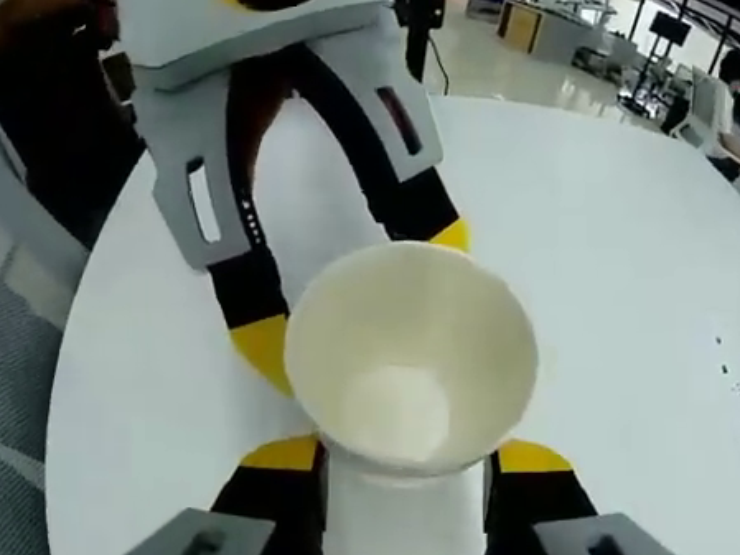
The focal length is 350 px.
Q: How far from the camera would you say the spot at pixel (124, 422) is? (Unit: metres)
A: It's about 0.173 metres away.
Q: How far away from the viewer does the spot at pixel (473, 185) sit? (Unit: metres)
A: Estimated at 0.336 metres.
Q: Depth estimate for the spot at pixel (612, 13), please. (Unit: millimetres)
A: Close to 2652 millimetres.
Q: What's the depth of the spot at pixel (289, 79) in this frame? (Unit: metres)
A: Approximately 0.113 metres.
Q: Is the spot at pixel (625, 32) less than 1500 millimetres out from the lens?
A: No
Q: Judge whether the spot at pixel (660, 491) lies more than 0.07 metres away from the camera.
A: Yes
